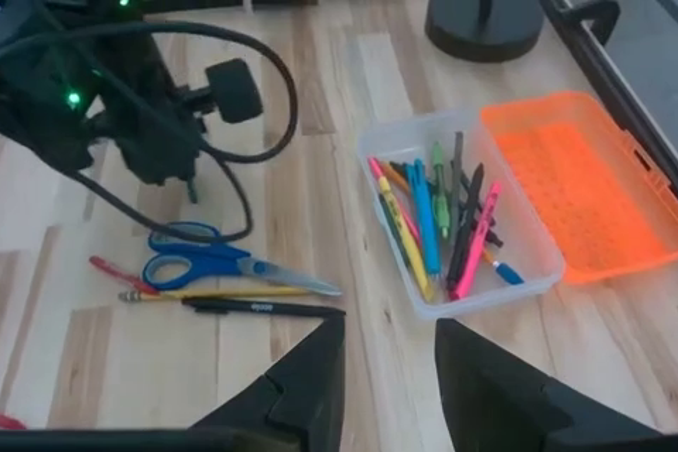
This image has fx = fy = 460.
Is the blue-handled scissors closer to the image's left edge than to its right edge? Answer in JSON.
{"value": "yes"}
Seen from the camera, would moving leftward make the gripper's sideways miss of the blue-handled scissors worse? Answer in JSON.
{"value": "no"}
